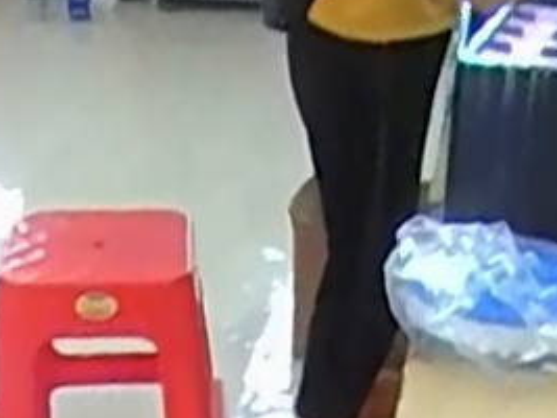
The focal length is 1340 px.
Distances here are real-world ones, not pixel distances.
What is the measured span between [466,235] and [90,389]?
1.16 metres

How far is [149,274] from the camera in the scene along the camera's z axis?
1934mm

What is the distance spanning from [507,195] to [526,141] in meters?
0.07

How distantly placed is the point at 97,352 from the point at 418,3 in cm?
73.6

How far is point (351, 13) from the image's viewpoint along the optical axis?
186.1cm

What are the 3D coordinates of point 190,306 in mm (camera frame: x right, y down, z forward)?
(-133, 147, 2023)

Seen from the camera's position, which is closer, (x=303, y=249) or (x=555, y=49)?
(x=555, y=49)

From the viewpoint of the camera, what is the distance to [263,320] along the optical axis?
9.571 feet

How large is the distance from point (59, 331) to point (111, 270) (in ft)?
0.63

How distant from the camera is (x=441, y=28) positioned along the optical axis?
1.93 meters

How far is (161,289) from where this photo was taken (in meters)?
1.97

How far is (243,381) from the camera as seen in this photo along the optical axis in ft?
9.31

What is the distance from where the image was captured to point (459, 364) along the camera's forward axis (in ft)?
3.90

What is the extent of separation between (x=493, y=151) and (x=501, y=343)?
1.208 ft

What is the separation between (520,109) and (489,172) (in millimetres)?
87

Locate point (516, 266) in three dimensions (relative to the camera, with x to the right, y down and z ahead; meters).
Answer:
(0.211, 0.051, 1.181)

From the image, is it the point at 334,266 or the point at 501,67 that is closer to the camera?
the point at 501,67

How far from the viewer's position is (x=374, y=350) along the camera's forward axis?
6.884 ft

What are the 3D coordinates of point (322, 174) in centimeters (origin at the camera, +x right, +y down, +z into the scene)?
(7.2, -5.7, 220.5)

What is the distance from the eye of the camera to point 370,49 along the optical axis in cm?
197.8

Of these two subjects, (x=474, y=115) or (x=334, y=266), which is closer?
(x=474, y=115)

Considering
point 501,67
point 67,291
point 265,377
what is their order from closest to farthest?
point 501,67 < point 67,291 < point 265,377

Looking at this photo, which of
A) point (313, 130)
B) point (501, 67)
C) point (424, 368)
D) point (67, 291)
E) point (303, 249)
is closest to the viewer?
point (424, 368)
